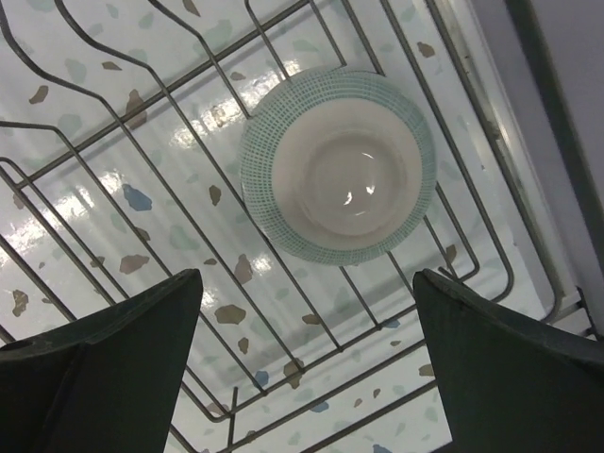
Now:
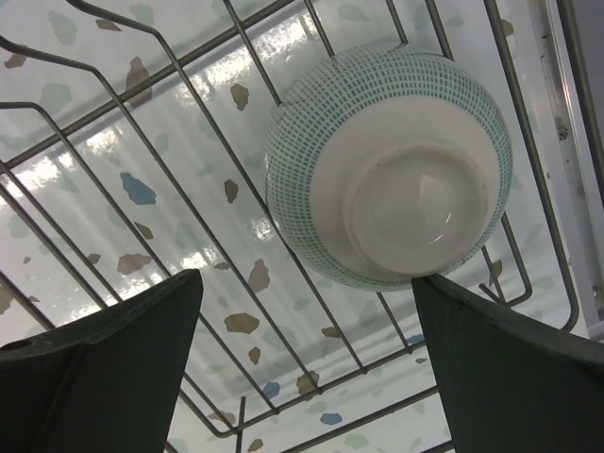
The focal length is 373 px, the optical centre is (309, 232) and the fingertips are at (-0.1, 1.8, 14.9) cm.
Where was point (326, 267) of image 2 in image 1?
[291, 242]
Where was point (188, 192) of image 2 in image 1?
[180, 198]
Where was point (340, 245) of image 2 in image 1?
[298, 220]
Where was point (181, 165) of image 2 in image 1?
[173, 175]
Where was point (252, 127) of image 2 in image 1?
[229, 140]
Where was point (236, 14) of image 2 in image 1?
[210, 51]
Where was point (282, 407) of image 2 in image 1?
[270, 389]
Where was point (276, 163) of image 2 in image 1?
[245, 161]
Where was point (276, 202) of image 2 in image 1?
[247, 192]
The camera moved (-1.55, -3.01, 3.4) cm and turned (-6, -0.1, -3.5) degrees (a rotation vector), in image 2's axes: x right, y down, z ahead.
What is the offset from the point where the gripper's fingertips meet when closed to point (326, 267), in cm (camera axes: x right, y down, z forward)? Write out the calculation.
In image 1: (291, 242)
Lens distortion: small
With the camera's turn undone = (291, 242) rotated by (6, 0.1, 3.5) degrees = (292, 202)
Shift in y = 202 − 267 = -65 px
Pixels from centre = 202 − 232 = -30 px
Depth = (focal length × move down − pixels from centre × move ahead) ÷ shift = (373 × (-3.01) − (-30) × 3.4) ÷ (-65) = (-1122.73 − (-102)) ÷ (-65) = -1020.73 ÷ (-65) = 15.7 cm
Right of the camera = (x − centre x) × depth ÷ focal length = (326 − 309) × 15.7 ÷ 373 = 0.7 cm
Down from the camera = (y − centre y) × depth ÷ focal length = (267 − 232) × 15.7 ÷ 373 = 1.5 cm
From the fingertips = (right, down, depth) − fingertips = (0.7, 1.5, 15.7) − (-0.1, 1.8, 14.9) = (0.8, -0.3, 0.8) cm
Between the fingers? maybe
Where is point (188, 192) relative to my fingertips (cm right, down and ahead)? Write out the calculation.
In image 1: (180, 198)
Lens distortion: small
With the camera's turn undone = (180, 198) rotated by (6, 0.1, 3.5) degrees = (182, 150)
Shift in y = 150 − 192 = -42 px
Pixels from centre = 150 − 232 = -82 px
Depth = (focal length × move down − pixels from centre × move ahead) ÷ shift = (373 × (-3.01) − (-82) × 3.4) ÷ (-42) = (-1122.73 − (-278.8)) ÷ (-42) = -843.93 ÷ (-42) = 20.1 cm
Right of the camera = (x − centre x) × depth ÷ focal length = (188 − 309) × 20.1 ÷ 373 = -6.5 cm
Down from the camera = (y − centre y) × depth ÷ focal length = (192 − 232) × 20.1 ÷ 373 = -2.2 cm
From the fingertips = (right, down, depth) − fingertips = (-6.5, -2.2, 20.1) − (-0.1, 1.8, 14.9) = (-6.4, -4.0, 5.2) cm
Between the fingers? no
